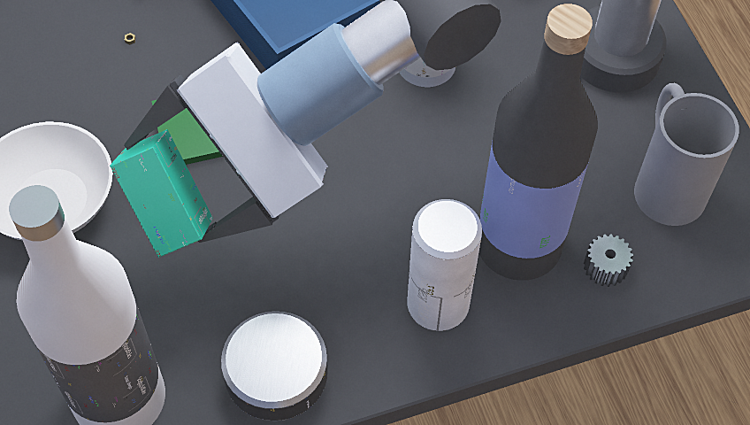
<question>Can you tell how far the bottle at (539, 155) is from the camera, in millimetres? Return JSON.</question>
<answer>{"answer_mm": 892}</answer>
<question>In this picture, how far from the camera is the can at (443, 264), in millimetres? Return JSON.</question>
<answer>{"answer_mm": 923}</answer>
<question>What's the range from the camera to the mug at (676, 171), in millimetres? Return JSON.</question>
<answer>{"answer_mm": 1015}</answer>
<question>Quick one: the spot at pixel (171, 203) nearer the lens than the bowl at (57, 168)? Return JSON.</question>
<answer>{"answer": true}</answer>
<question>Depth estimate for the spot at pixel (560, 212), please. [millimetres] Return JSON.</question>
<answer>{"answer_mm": 964}</answer>
